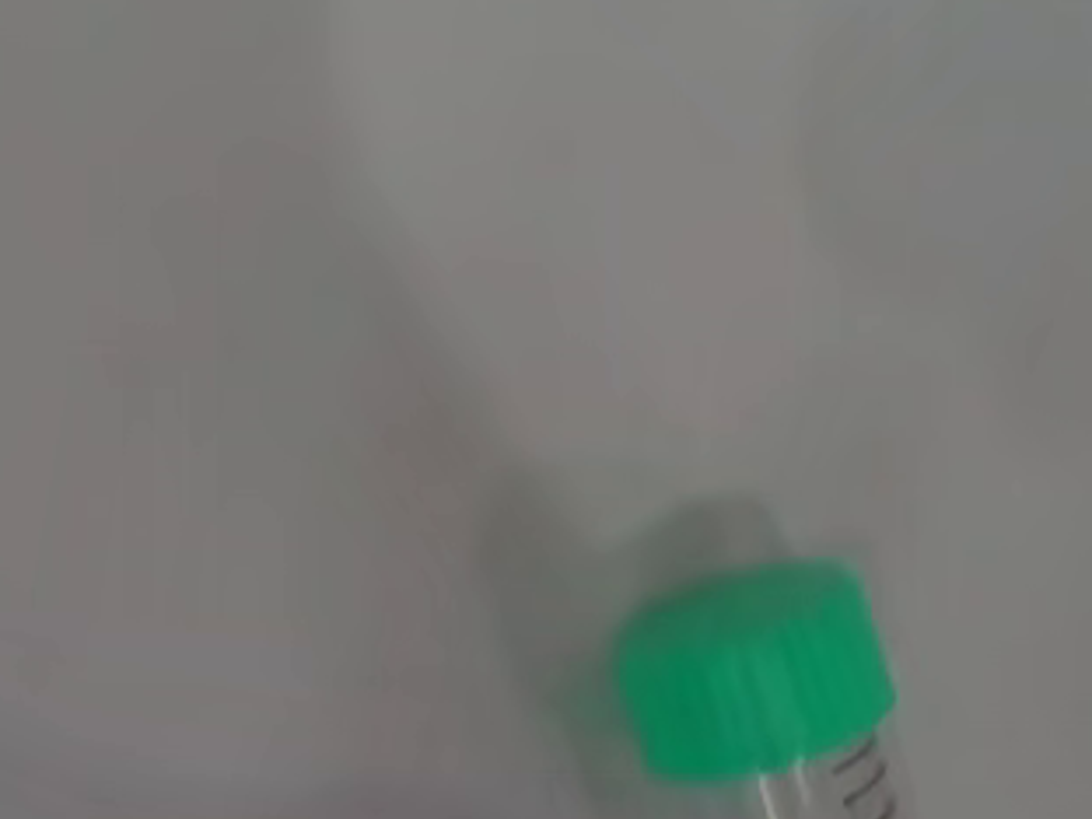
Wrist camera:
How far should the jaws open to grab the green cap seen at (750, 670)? Something like 19 mm.
